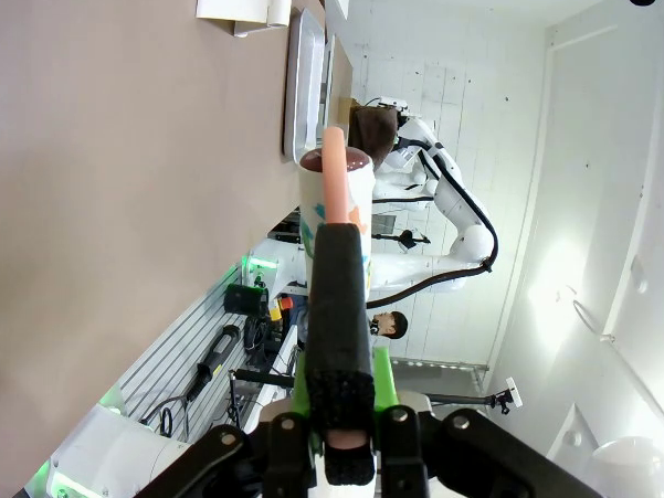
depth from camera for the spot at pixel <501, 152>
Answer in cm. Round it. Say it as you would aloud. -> Three hundred seventy-five centimetres.
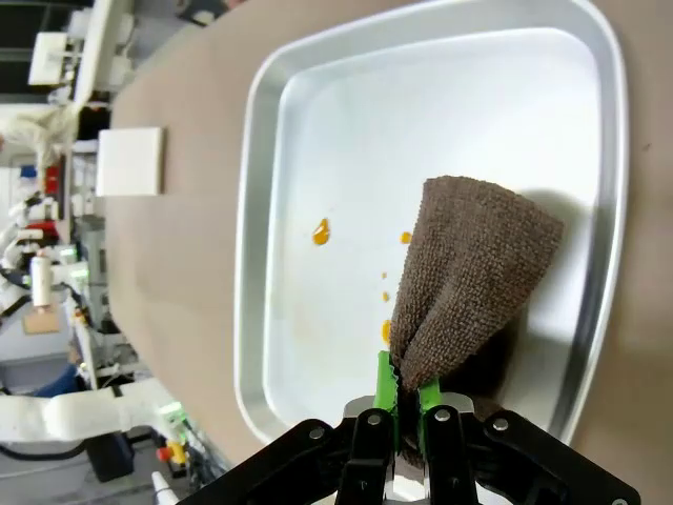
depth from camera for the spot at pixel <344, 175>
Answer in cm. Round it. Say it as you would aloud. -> Twenty-eight centimetres.
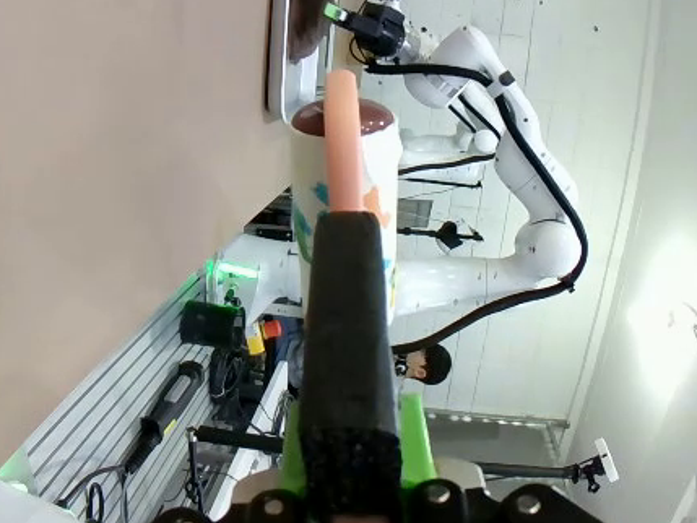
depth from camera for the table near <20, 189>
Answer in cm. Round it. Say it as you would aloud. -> Thirty centimetres.
